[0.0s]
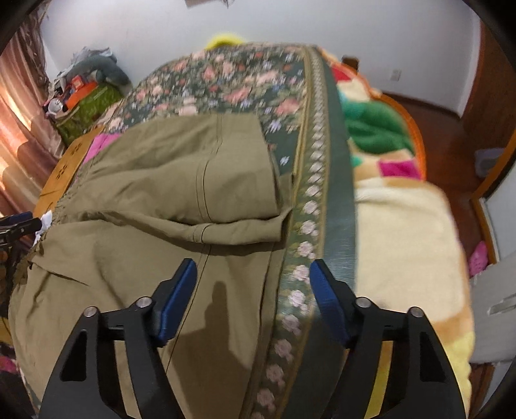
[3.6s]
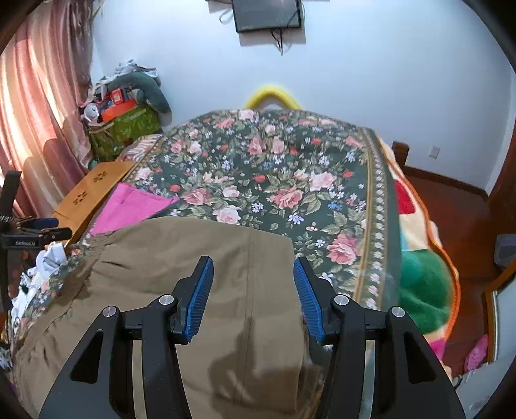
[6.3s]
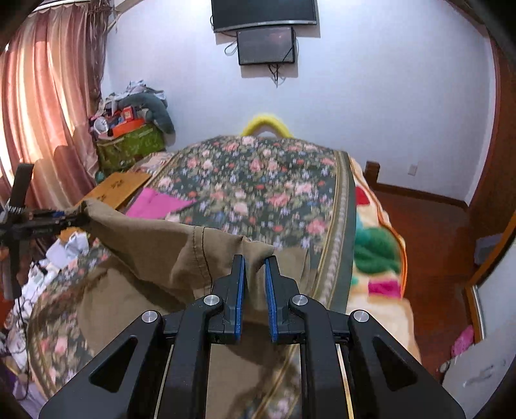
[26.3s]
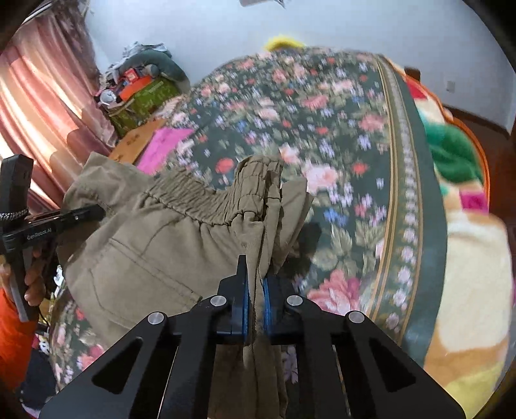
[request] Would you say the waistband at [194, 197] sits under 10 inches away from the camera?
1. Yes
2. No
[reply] 1.
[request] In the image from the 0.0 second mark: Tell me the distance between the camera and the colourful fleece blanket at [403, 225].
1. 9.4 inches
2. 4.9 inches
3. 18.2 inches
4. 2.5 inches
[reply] 2.
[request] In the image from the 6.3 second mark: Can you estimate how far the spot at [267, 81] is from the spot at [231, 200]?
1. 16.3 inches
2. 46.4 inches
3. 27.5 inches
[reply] 2.
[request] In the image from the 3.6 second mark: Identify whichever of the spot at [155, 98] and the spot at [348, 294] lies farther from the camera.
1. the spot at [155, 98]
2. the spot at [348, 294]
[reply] 1.
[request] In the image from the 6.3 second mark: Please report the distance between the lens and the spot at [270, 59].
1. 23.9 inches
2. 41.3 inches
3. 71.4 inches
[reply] 2.
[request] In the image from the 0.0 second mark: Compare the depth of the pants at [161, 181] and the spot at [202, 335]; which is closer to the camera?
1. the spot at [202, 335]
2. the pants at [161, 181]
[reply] 1.
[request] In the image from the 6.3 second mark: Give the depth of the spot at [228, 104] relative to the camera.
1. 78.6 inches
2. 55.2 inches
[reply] 2.
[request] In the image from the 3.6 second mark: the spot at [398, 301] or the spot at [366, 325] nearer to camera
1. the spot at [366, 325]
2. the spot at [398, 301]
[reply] 1.
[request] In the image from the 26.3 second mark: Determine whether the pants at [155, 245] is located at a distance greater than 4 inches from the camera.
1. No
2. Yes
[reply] 2.
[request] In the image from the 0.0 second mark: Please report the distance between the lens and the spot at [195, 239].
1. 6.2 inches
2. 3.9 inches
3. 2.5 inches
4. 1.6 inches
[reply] 1.
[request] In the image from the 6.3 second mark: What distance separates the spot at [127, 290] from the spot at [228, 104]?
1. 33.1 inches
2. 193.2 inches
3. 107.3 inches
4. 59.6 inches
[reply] 4.
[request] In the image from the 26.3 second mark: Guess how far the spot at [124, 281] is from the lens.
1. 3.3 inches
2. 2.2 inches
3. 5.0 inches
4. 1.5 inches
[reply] 3.
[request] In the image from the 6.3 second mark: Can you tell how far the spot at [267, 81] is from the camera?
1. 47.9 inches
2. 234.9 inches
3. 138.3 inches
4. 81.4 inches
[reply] 1.
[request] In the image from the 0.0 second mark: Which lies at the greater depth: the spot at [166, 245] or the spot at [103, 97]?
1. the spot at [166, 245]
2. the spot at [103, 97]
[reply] 2.
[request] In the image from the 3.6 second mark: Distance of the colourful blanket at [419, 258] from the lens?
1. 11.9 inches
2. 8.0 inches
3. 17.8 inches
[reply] 2.
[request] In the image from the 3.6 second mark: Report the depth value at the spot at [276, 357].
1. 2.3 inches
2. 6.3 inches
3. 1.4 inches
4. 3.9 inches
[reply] 2.
